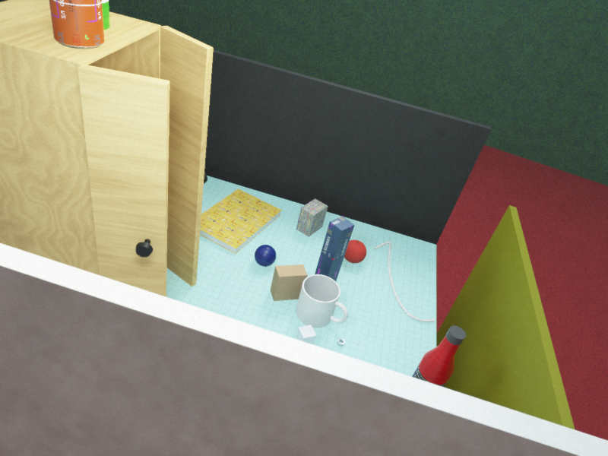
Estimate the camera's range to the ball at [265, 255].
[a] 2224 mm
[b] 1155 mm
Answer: [b] 1155 mm
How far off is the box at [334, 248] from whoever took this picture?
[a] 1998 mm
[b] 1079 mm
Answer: [b] 1079 mm
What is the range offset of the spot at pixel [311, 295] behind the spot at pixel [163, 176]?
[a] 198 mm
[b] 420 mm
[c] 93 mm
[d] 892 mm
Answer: [b] 420 mm
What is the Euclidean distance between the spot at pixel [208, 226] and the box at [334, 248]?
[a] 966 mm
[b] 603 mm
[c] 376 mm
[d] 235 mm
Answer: [c] 376 mm
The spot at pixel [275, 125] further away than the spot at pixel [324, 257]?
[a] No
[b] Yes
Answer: [b] Yes
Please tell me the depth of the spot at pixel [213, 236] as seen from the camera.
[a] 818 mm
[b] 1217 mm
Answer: [b] 1217 mm
